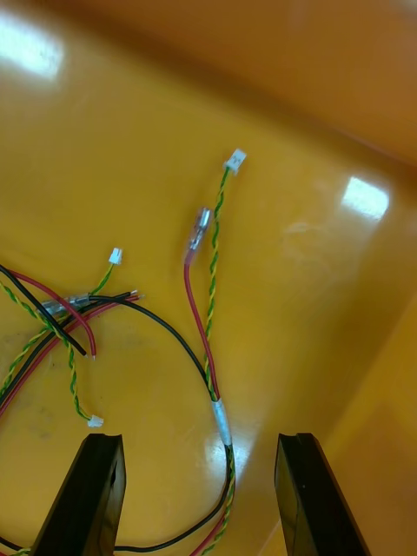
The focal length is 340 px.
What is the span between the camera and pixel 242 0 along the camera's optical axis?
0.276 ft

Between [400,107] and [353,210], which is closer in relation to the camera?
[400,107]

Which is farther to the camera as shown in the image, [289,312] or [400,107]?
[289,312]

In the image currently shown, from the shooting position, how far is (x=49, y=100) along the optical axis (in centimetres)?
12.1

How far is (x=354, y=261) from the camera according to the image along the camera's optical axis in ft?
0.466

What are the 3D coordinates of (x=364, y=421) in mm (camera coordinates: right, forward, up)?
(72, 150, -64)

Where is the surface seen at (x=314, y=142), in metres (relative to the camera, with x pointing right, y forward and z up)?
(0.043, 0.129, 0.051)

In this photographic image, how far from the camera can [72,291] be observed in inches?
5.49

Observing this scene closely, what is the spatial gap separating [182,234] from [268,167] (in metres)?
0.042

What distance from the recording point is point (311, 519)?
0.073 m

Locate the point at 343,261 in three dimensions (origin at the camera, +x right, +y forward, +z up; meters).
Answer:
(0.059, 0.142, 0.007)

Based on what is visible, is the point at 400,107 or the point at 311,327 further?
the point at 311,327

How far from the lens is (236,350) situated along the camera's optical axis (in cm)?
15.0

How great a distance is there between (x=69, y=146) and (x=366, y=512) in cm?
18.1

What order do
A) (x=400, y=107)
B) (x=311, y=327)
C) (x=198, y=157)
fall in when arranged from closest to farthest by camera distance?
(x=400, y=107) → (x=198, y=157) → (x=311, y=327)

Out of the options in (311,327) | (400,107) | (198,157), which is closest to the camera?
(400,107)

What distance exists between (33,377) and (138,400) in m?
0.047

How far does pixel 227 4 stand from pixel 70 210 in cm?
8.4

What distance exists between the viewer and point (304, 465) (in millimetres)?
88

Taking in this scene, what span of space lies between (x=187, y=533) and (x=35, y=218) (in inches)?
6.75

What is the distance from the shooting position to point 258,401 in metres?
0.158

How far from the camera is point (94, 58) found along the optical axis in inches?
4.65
